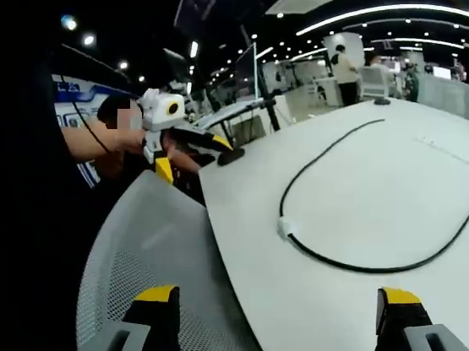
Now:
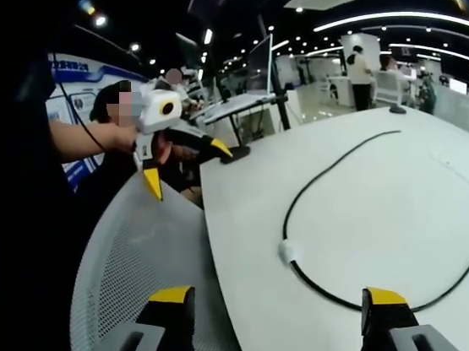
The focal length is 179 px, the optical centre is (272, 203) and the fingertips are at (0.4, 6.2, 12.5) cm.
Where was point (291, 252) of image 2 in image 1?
[288, 227]
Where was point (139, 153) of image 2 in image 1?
[150, 146]
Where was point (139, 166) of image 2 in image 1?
[149, 158]
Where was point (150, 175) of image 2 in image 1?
[162, 163]
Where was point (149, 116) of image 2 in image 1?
[156, 116]
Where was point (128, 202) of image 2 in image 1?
[136, 198]
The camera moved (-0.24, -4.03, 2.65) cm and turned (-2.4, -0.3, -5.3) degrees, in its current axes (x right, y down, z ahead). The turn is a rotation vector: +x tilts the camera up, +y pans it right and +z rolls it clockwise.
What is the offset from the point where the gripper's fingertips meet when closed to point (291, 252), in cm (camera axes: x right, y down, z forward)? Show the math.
In image 1: (288, 227)
Lens distortion: small
Corrected for the turn = (288, 227) rotated by (2.4, 0.3, 5.3) degrees = (287, 221)
Disparity in y = 221 - 252 = -31 px
Pixels from centre = 221 - 203 = 18 px
Depth = (focal length × move down - pixels from centre × move ahead) / disparity = (179 × (-4.03) - 18 × 2.65) / (-31) = (-721.37 - 47.7) / (-31) = -769.07 / (-31) = 24.8 cm
Right of the camera ≈ 2.8 cm
Down from the camera ≈ 7.0 cm
Offset = (right, down, depth) - fingertips = (2.8, 7.0, 24.8) - (0.4, 6.2, 12.5) = (2.4, 0.8, 12.3) cm
Would closing now pinch that exact spot? no
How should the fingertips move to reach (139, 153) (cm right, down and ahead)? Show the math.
In image 1: (150, 146)
Lens distortion: too large to triangulate
Depth by eye ≈ 19.4 cm
Right of the camera ≈ -18.6 cm
Down from the camera ≈ -7.1 cm
Offset = (right, down, depth) - fingertips = (-18.6, -7.1, 19.4) - (0.4, 6.2, 12.5) = (-19.0, -13.3, 6.9) cm
Would closing now pinch that exact spot? no
